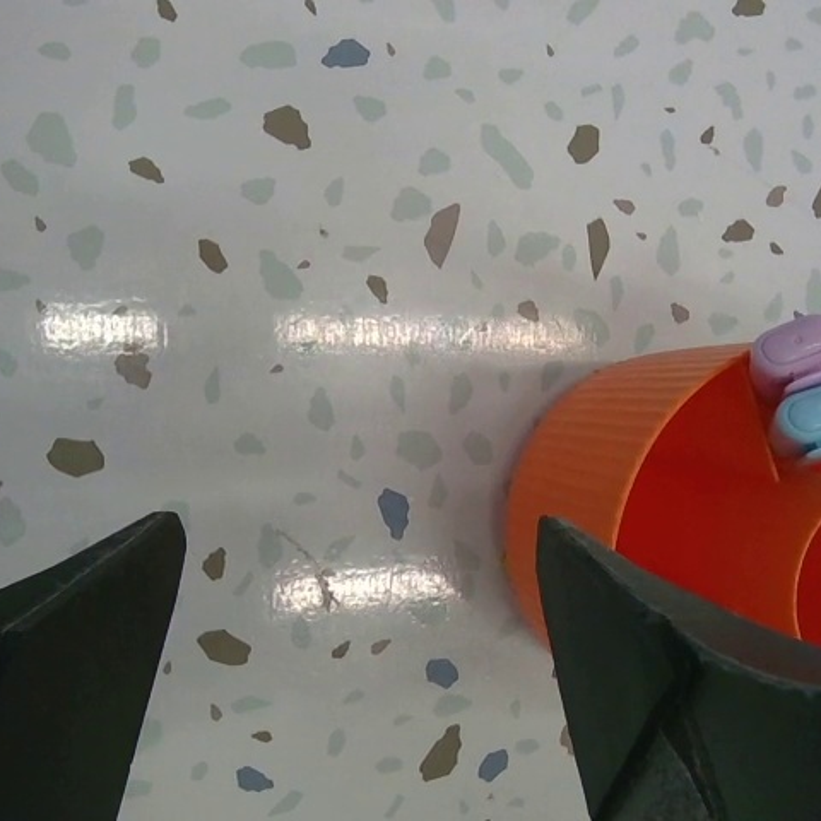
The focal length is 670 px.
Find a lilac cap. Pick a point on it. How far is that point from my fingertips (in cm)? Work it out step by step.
Where the fingertips would meet: pixel (357, 526), depth: about 14.8 cm
Lilac cap: pixel (796, 354), depth: about 18.1 cm
Ahead = object depth - fingertip depth = 18.1 - 14.8 = 3.3 cm
Right of the fingertips: about 11.9 cm
Down from the fingertips: about -4.1 cm
Straight-line distance = sqrt(ahead^2 + right^2 + down^2) = sqrt(3.3^2 + 11.9^2 + (-4.1)^2) = 13.0 cm
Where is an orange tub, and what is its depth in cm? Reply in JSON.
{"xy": [693, 517], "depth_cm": 23.0}
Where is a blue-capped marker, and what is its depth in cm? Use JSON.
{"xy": [815, 423], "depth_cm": 17.9}
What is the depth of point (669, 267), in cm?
30.7
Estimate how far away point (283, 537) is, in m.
0.262
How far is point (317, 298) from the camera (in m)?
0.261
